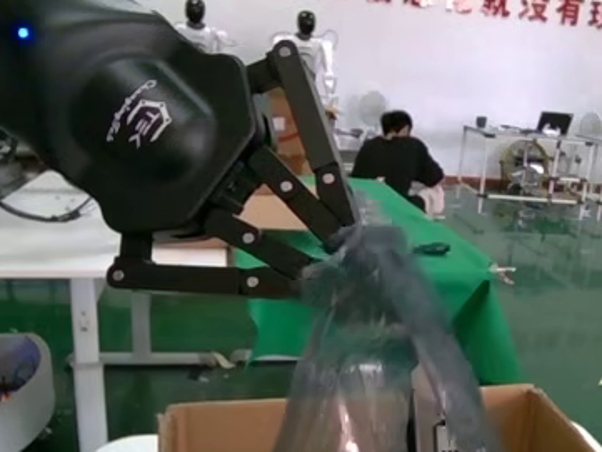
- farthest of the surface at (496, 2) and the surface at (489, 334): the surface at (496, 2)
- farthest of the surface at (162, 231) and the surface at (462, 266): the surface at (462, 266)
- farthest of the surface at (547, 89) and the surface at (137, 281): the surface at (547, 89)
